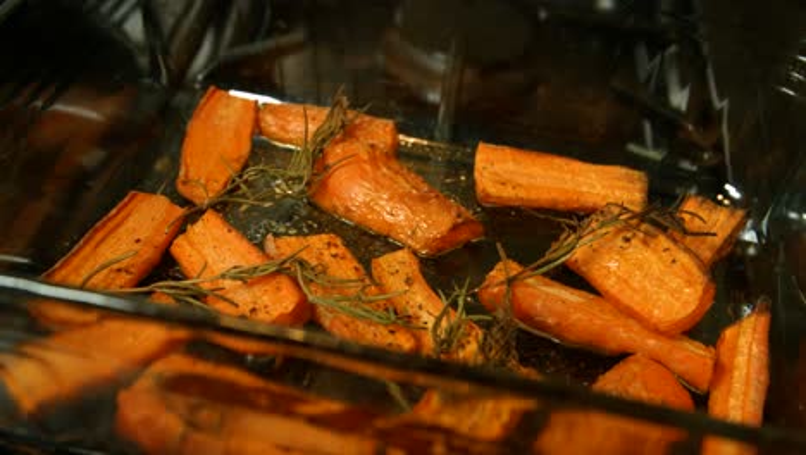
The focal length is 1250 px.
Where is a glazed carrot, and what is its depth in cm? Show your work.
Position in the image: (593, 323)
Endpoints: (484, 281), (712, 371)
Size in the image = √((712 - 484)² + (371 - 281)²) = 245 px
Actual size ≈ 7.0 cm
Depth = focal length × actual size / size in the image = 1250 × 7.0 / 245 = 35.7 cm
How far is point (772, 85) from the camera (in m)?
0.400
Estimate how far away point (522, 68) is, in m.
0.421
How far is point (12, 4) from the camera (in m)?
0.372
